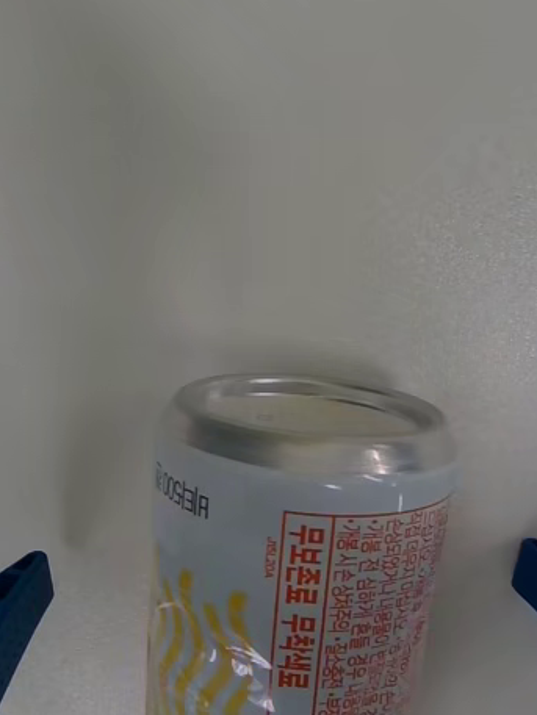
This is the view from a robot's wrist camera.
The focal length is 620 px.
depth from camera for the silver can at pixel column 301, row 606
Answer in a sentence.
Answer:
The camera's distance to the silver can at pixel column 301, row 606 comes out to 86 millimeters.
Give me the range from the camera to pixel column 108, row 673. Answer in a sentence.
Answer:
Pixel column 108, row 673 lies at roughly 150 millimeters from the camera.
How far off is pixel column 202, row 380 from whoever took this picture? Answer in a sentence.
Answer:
The camera is separated from pixel column 202, row 380 by 135 millimeters.
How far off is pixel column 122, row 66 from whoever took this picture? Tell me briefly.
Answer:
The depth of pixel column 122, row 66 is 128 millimeters.
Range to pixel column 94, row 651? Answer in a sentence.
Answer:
Measured from the camera, pixel column 94, row 651 is 149 millimeters away.
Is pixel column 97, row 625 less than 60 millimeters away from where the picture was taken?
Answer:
No.
